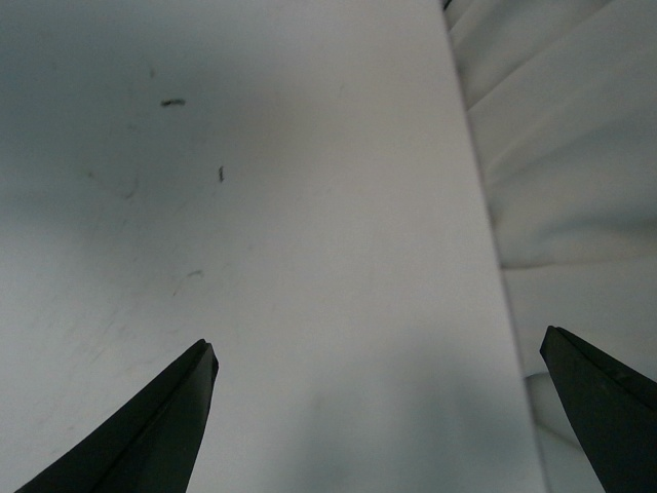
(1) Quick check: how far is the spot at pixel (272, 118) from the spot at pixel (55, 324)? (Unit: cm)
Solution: 18.9 centimeters.
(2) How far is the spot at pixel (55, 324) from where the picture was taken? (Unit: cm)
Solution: 21.8 centimeters.
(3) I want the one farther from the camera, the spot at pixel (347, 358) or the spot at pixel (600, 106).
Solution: The spot at pixel (347, 358).
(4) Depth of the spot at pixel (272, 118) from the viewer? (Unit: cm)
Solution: 29.7 centimeters.
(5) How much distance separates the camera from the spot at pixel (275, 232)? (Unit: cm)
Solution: 28.1 centimeters.
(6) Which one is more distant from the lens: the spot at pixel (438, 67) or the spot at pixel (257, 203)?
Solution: The spot at pixel (438, 67).
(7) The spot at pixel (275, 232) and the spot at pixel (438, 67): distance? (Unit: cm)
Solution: 22.5 centimeters.
